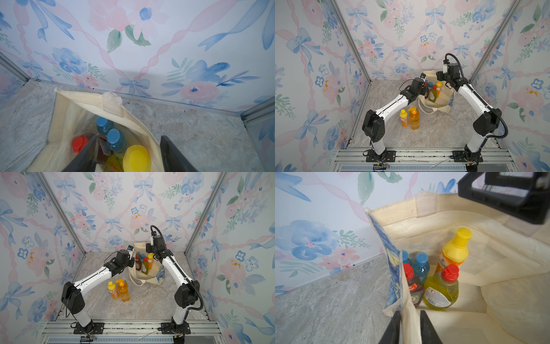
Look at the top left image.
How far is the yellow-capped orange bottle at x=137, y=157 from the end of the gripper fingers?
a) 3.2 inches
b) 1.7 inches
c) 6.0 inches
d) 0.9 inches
a
